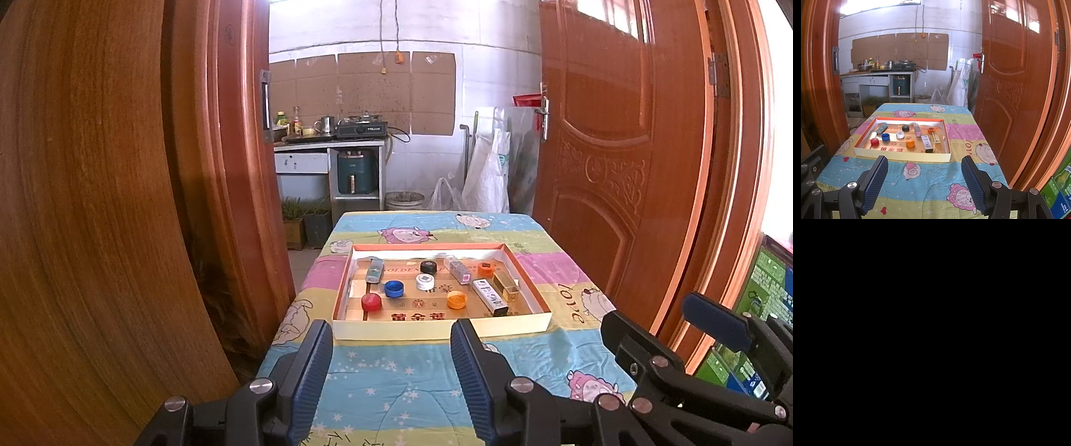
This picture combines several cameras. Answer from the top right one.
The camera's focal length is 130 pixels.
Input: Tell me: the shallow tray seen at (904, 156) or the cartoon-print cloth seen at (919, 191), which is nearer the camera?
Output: The cartoon-print cloth
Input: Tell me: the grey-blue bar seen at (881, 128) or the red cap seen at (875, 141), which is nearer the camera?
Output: The red cap
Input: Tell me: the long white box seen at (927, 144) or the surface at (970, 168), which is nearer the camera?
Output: The surface at (970, 168)
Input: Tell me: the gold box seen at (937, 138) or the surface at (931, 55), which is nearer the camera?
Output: The gold box seen at (937, 138)
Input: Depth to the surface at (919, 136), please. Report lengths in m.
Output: 0.485 metres
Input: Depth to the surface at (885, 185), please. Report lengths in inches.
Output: 10.9 inches
